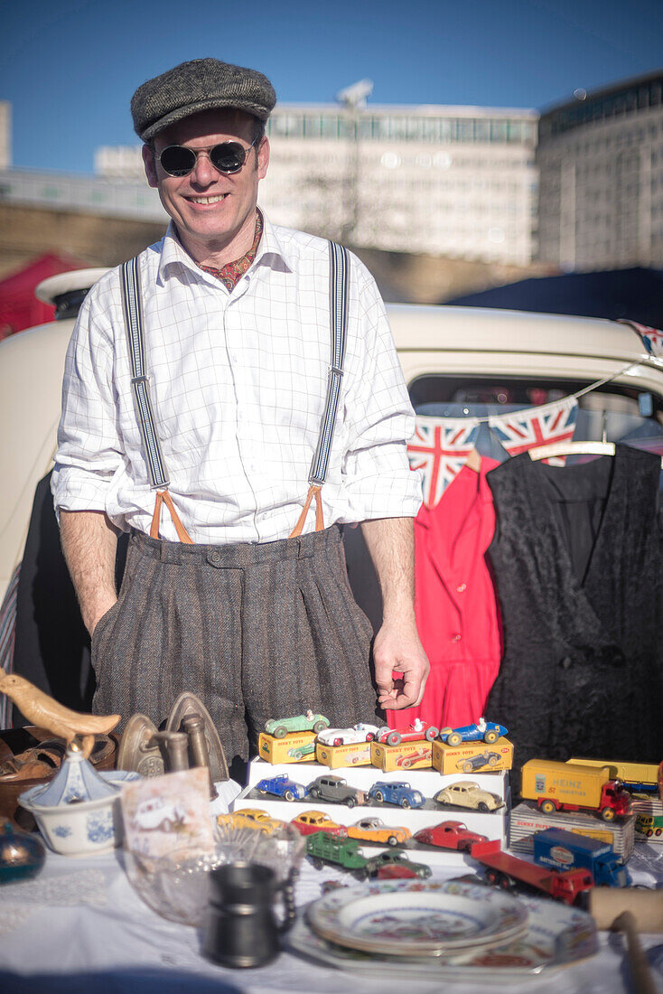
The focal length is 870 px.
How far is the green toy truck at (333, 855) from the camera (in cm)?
119.4
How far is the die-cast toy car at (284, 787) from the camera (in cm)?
135.9
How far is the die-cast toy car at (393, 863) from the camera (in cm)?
115.3
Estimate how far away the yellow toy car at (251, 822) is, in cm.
123.7
